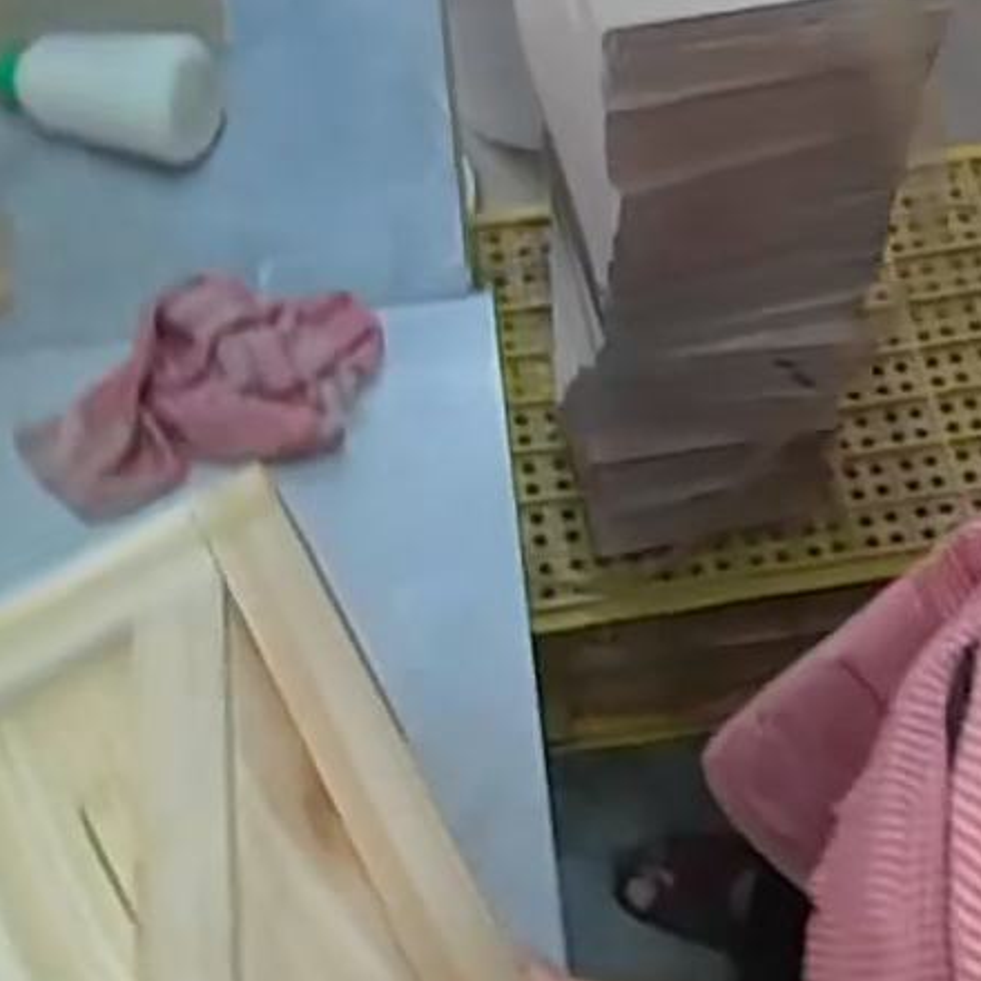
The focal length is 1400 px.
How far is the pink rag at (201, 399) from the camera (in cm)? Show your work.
Edges: (17, 441), (382, 327)
Actual size ≈ 19.0 cm
Size in the image = √((382 - 17)² + (441 - 327)²) = 382 px
Depth = focal length × actual size / size in the image = 1400 × 19.0 / 382 = 69.6 cm
